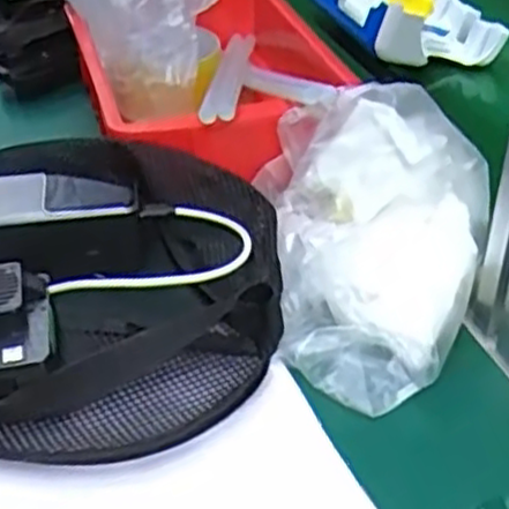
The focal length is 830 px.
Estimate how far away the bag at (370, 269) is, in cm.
48.0
